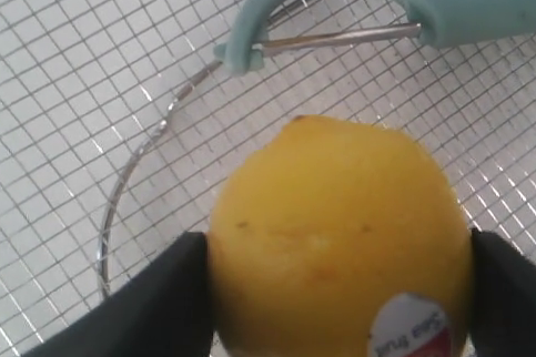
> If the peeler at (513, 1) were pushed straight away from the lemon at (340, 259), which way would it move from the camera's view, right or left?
right
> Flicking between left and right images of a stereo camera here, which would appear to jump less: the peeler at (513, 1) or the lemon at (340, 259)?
the peeler
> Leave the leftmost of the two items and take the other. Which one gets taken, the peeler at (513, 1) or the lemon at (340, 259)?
the peeler
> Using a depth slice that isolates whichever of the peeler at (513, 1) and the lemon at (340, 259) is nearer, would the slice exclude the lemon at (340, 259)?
no
